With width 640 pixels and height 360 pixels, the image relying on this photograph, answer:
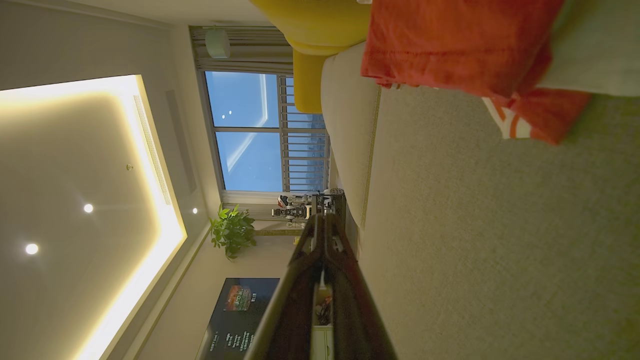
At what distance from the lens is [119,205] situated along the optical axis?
2504mm

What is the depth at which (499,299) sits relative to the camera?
0.16m

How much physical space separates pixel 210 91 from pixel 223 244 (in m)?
2.44

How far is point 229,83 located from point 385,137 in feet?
13.64

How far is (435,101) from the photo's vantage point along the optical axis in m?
0.22

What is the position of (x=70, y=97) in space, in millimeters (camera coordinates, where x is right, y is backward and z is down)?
(-2086, -1957, -859)

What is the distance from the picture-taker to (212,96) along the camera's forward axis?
3.91m

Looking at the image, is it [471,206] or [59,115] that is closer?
[471,206]

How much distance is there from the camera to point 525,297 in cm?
14.0

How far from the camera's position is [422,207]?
24.3cm

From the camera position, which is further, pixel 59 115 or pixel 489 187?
pixel 59 115

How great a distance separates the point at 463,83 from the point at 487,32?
0.02m

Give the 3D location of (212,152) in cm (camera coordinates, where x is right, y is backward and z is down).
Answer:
(-178.8, -405.5, -78.8)

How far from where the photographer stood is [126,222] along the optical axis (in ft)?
8.52

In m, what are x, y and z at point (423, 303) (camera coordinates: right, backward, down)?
(0.104, -0.247, 0.105)

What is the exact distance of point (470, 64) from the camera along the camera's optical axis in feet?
0.37

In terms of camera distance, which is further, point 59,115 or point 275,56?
point 275,56

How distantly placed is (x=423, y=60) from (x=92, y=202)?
2.98 m

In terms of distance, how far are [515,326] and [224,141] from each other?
15.202 feet

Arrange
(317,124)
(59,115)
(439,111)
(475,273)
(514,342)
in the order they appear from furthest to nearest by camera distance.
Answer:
(317,124) → (59,115) → (439,111) → (475,273) → (514,342)

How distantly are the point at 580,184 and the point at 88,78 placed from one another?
317.5 centimetres

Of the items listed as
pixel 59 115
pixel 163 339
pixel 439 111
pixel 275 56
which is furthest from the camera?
pixel 275 56

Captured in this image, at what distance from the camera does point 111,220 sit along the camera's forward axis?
240.9 centimetres
